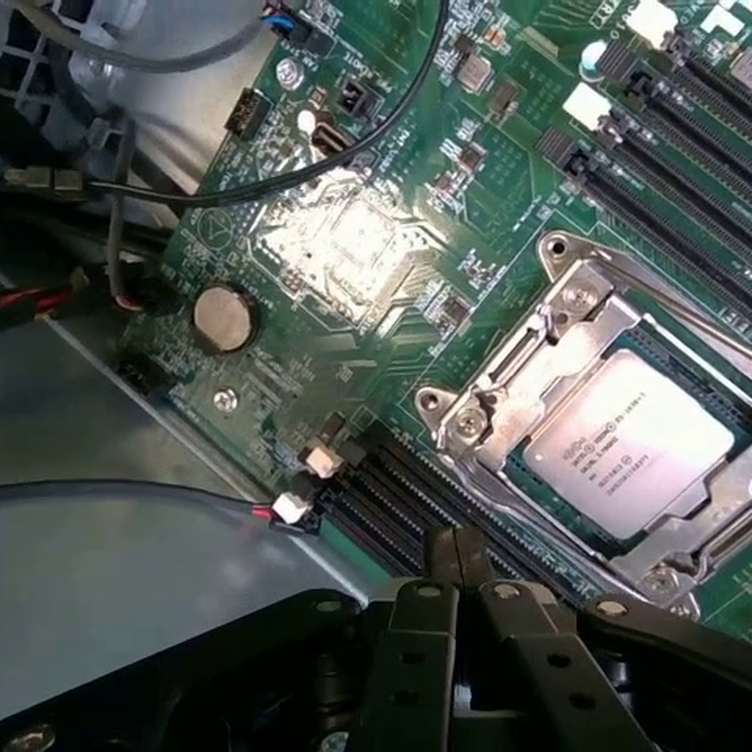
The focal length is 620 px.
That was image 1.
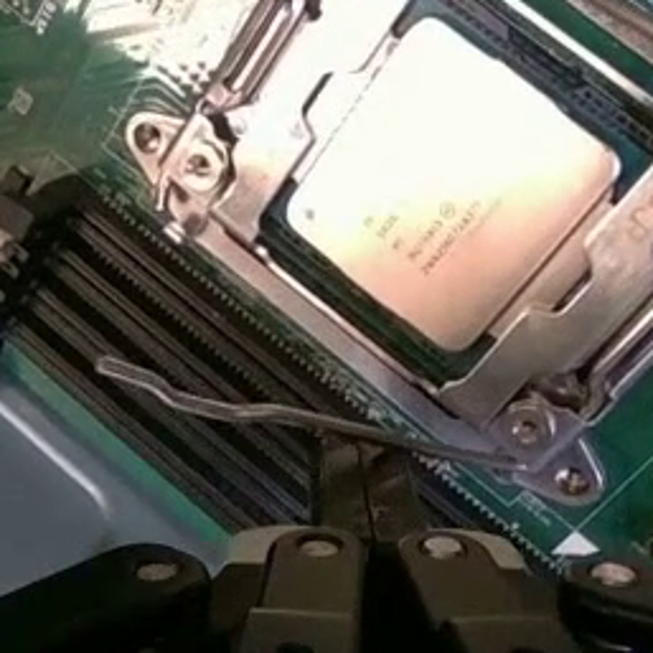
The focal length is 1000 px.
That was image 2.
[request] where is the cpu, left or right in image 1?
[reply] right
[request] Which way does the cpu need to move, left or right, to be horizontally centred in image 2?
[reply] left
